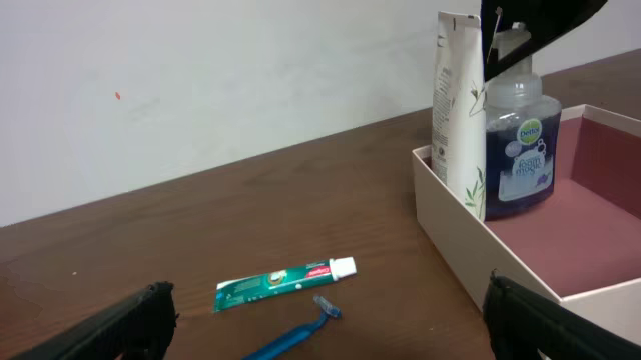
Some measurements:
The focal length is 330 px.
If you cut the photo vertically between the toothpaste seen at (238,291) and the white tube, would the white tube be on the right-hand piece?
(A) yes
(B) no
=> A
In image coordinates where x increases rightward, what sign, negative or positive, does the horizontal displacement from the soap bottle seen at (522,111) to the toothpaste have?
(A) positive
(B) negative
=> B
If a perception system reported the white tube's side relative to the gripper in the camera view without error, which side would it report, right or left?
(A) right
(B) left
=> A
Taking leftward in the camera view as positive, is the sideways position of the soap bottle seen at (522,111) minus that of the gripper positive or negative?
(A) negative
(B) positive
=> A
